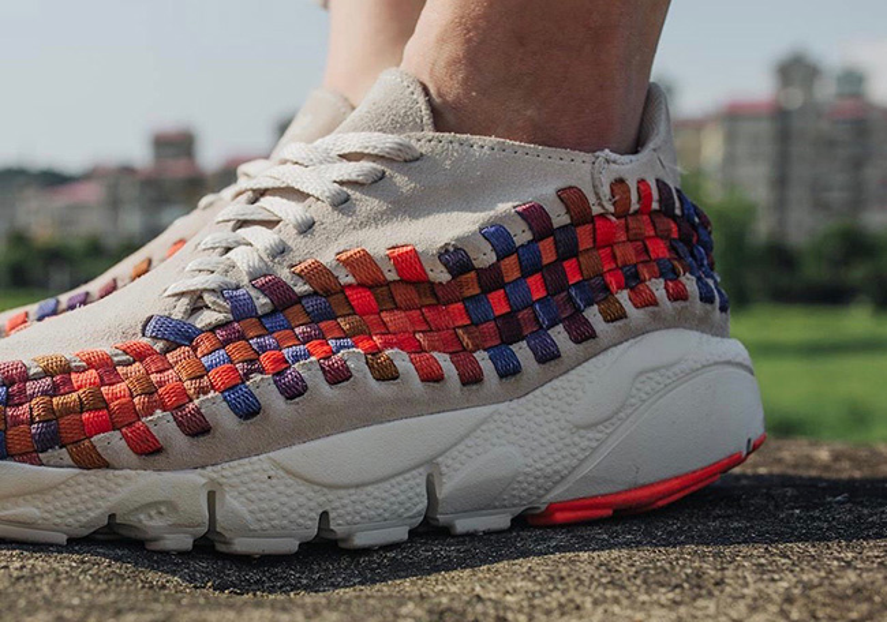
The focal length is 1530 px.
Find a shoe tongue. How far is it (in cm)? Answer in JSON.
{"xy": [392, 107], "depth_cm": 50.6}
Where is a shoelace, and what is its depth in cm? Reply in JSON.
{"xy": [276, 209], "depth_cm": 49.9}
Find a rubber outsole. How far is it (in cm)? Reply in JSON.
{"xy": [639, 494], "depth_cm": 50.7}
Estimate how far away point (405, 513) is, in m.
0.47
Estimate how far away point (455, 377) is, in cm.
48.0
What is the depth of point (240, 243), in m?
0.49
